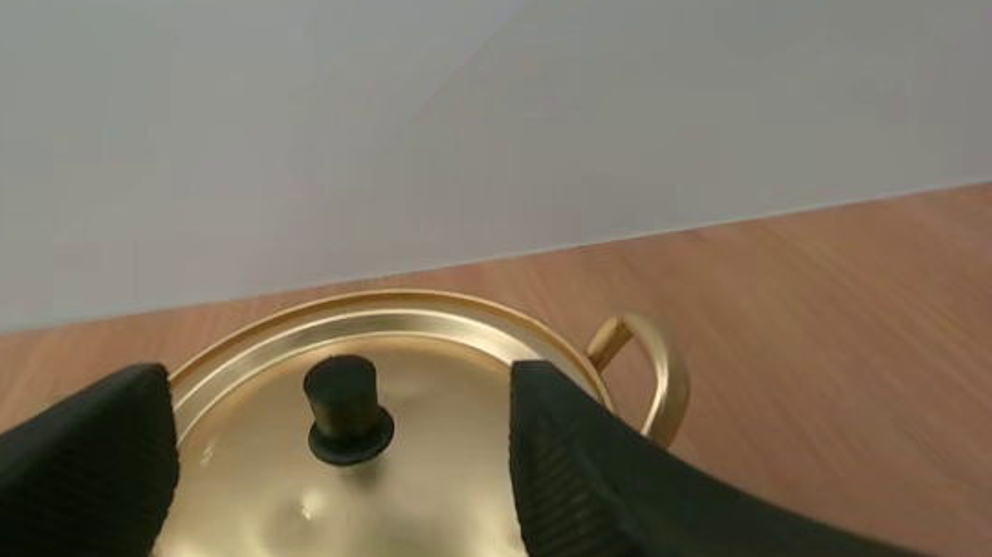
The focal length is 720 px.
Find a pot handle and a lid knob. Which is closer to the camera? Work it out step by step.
Pot handle: pixel (628, 327), depth ≈ 23.9 cm
Lid knob: pixel (351, 433), depth ≈ 21.6 cm
Compare the depths: 21.6 < 23.9
Answer: lid knob
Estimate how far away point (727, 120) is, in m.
0.429
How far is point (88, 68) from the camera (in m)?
0.379
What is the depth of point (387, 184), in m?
0.428
